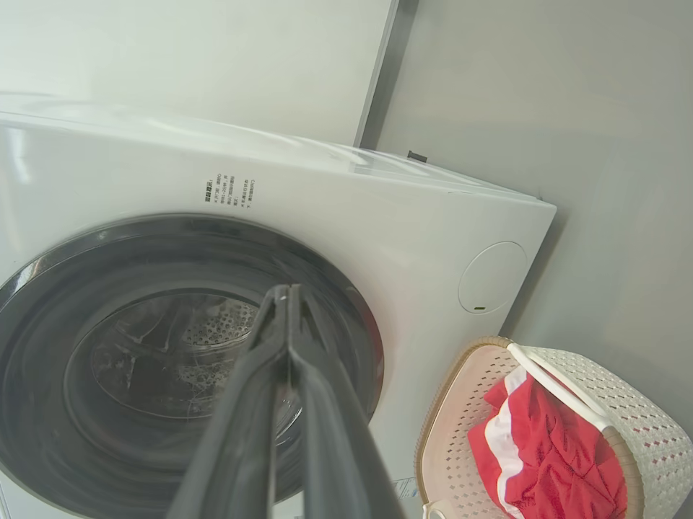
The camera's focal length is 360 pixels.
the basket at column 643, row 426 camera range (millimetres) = 331
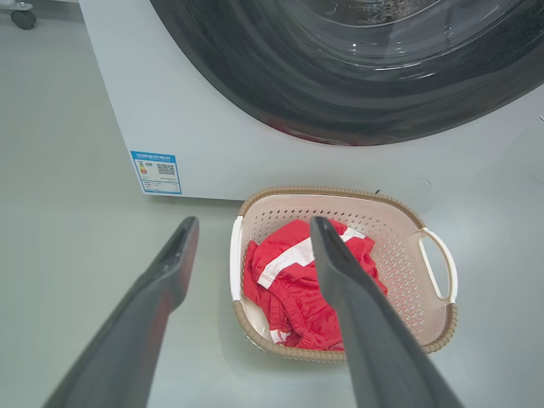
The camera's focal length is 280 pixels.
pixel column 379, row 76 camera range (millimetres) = 336
